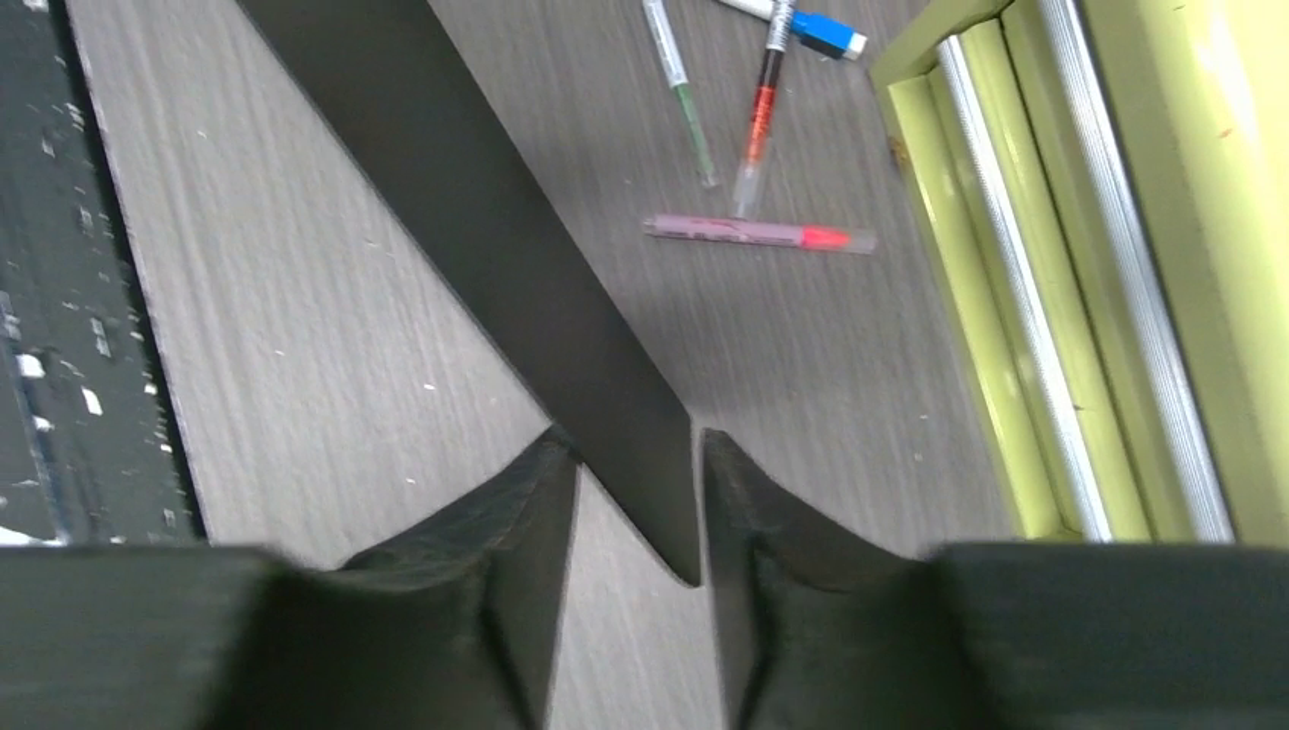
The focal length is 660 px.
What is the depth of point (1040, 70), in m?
0.23
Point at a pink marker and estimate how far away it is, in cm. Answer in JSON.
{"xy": [665, 227], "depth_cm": 33.2}
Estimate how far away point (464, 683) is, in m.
0.06
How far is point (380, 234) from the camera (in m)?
0.33
